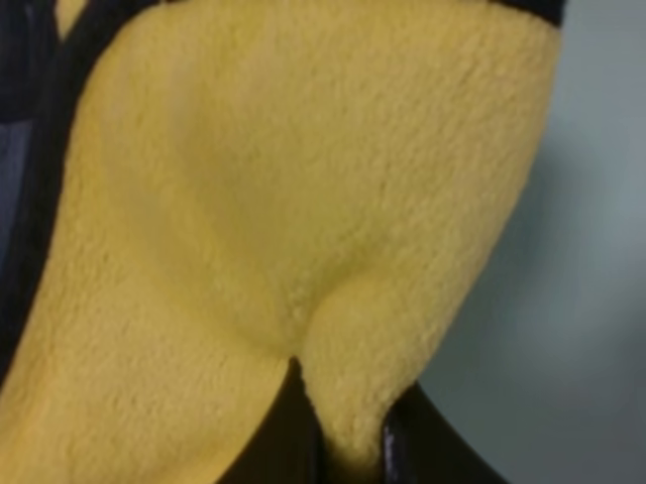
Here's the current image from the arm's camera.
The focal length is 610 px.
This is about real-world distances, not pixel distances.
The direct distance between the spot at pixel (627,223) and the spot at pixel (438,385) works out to 9.8 centimetres.
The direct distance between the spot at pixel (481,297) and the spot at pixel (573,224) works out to 4.6 centimetres.
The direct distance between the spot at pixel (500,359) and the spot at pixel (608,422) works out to 5.4 centimetres.
